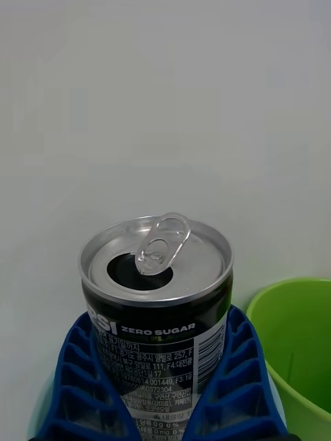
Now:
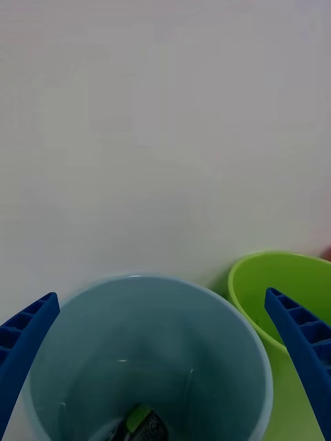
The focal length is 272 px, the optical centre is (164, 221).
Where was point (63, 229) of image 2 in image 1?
[71, 279]
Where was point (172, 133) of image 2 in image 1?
[167, 174]
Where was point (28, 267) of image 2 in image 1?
[43, 316]
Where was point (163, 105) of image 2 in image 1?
[154, 149]
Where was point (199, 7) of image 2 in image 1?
[178, 50]
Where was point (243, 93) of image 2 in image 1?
[239, 123]
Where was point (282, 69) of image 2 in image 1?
[279, 92]
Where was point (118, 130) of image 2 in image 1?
[112, 180]
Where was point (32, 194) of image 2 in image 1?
[39, 250]
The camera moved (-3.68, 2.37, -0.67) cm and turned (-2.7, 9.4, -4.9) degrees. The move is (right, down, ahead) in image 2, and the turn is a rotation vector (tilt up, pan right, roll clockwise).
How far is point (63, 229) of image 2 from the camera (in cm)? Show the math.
In image 1: (71, 279)
Lens distortion: small
With the camera's turn undone = (71, 279) rotated by (2.7, -9.4, 4.9) degrees = (14, 259)
Parallax in x = 14 - 63 = -49 px
Pixels from centre = 14 - 164 = -150 px
Depth = (focal length * move right - pixels from centre * move ahead) / parallax = (272 * (-3.68) - (-150) * (-0.67)) / (-49) = (-1000.96 - 100.5) / (-49) = -1101.46 / (-49) = 22.5 cm
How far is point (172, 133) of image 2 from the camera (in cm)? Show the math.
In image 1: (167, 174)
Lens distortion: small
With the camera's turn undone = (167, 174) rotated by (2.7, -9.4, 4.9) degrees = (127, 159)
Parallax in x = 127 - 172 = -45 px
Pixels from centre = 127 - 164 = -37 px
Depth = (focal length * move right - pixels from centre * move ahead) / parallax = (272 * (-3.68) - (-37) * (-0.67)) / (-45) = (-1000.96 - 24.79) / (-45) = -1025.75 / (-45) = 22.8 cm
